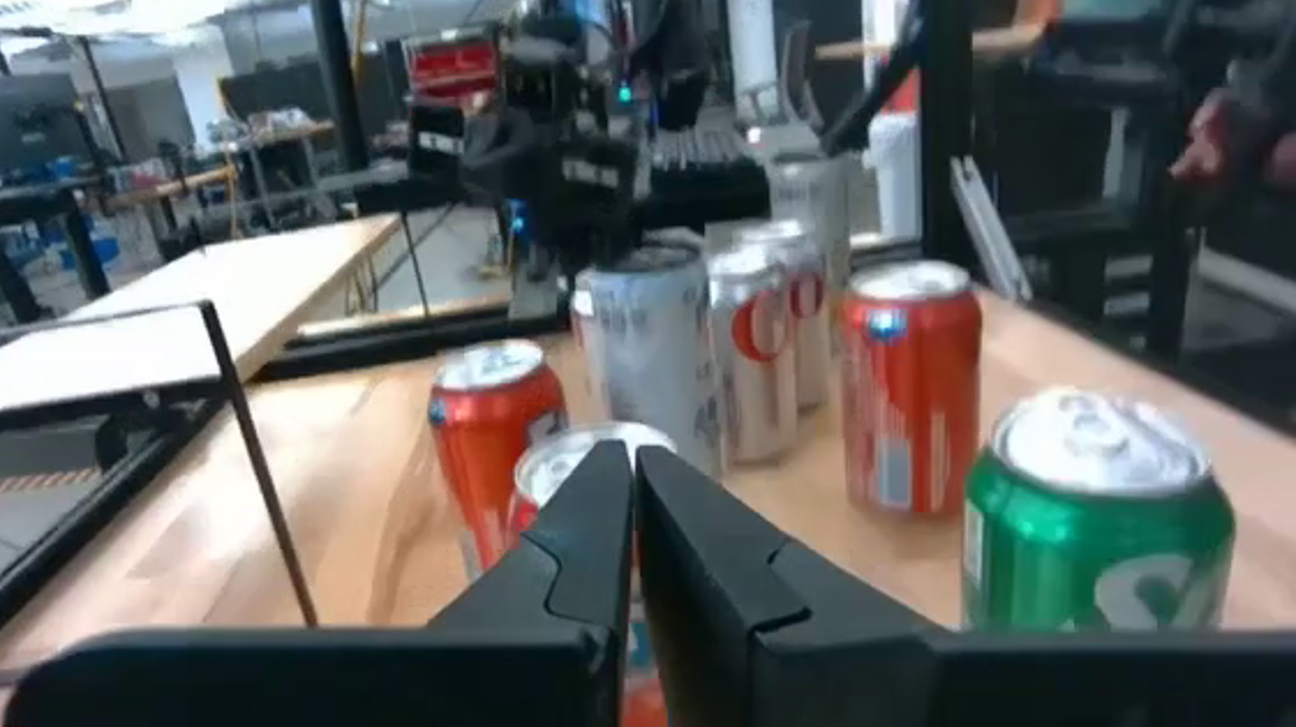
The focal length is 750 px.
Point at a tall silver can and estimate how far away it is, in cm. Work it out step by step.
Pixel: (754, 340)
Opposite edges: (743, 245), (768, 461)
Size in the image = √((768 - 743)² + (461 - 245)²) = 217 px
Actual size ≈ 13.2 cm
Depth = focal length × actual size / size in the image = 750 × 13.2 / 217 = 45.6 cm
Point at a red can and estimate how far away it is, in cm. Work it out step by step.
Pixel: (913, 315)
Opposite edges: (912, 264), (912, 513)
Size in the image = 513 - 264 = 249 px
Actual size ≈ 12.6 cm
Depth = focal length × actual size / size in the image = 750 × 12.6 / 249 = 38.0 cm
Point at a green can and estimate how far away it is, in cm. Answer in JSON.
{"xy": [1098, 513], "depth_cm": 19.2}
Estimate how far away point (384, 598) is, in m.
0.397
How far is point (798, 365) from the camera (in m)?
0.498
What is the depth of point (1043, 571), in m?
0.201
